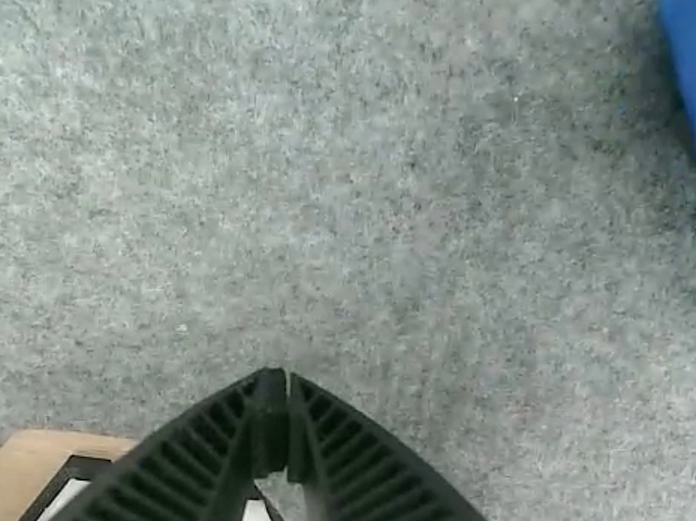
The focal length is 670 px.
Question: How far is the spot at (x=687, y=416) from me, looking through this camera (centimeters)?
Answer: 22.8 cm

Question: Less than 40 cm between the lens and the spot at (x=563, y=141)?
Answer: Yep

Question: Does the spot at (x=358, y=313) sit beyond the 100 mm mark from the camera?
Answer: Yep

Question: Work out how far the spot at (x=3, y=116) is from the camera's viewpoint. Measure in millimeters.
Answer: 189 mm

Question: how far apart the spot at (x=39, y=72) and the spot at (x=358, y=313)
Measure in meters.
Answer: 0.115 m

